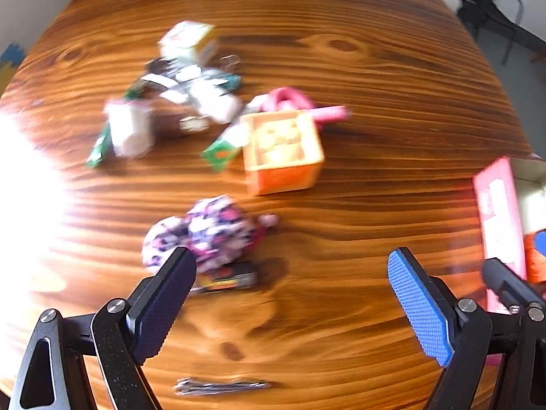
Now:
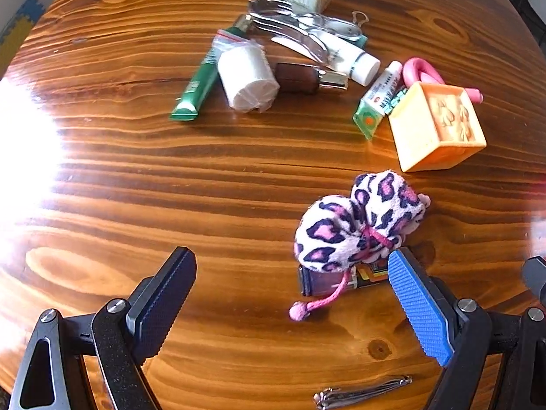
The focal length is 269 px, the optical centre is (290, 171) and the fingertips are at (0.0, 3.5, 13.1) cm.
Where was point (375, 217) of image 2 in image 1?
[192, 233]
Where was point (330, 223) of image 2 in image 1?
[161, 238]
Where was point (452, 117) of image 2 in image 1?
[277, 141]
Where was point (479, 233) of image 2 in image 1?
[348, 249]
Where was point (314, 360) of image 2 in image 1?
[177, 351]
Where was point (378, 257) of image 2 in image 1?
[208, 268]
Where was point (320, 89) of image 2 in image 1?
[184, 133]
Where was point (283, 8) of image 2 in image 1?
[171, 65]
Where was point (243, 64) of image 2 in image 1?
[124, 122]
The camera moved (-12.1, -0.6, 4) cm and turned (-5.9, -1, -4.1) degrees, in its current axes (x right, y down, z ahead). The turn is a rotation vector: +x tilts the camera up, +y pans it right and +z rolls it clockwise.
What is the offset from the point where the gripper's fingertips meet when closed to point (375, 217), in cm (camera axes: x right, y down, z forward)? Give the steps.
In image 1: (192, 233)
Lens distortion: small
Corrected for the turn = (192, 233) rotated by (5.9, 1, 4.1) degrees = (196, 197)
Parallax in x = 196 - 375 = -179 px
Pixels from centre = 196 - 290 = -94 px
Depth = (focal length × move right - pixels from centre × move ahead) / parallax = (269 × (-12.1) - (-94) × 4) / (-179) = (-3254.9 - (-376)) / (-179) = -2878.9 / (-179) = 16.1 cm
Right of the camera ≈ 5.3 cm
Down from the camera ≈ 2.8 cm
Offset = (right, down, depth) - fingertips = (5.3, 2.8, 16.1) - (0.0, 3.5, 13.1) = (5.3, -0.7, 3.0) cm
If I closed now, would that point be between the fingertips? no
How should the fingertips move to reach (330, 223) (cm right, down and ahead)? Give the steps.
In image 1: (161, 238)
Lens distortion: too large to triangulate
Depth by eye ≈ 14.5 cm
Right of the camera = (x - centre x) × depth / focal length = (330 - 290) × 14.5 / 269 = 2.2 cm
Down from the camera = (y - centre y) × depth / focal length = (223 - 171) × 14.5 / 269 = 2.8 cm
Offset = (right, down, depth) - fingertips = (2.2, 2.8, 14.5) - (0.0, 3.5, 13.1) = (2.2, -0.7, 1.4) cm
If I closed now, would that point be between the fingertips? no
